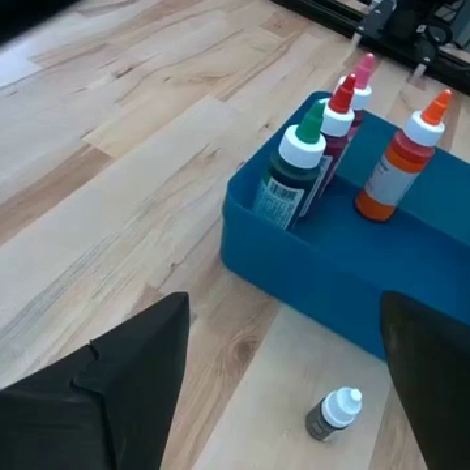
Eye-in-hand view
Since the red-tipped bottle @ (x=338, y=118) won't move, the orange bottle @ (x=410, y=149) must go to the left in the image to meet it.
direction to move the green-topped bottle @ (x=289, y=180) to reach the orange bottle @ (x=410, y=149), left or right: right
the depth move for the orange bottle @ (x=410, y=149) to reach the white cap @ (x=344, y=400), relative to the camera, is closer
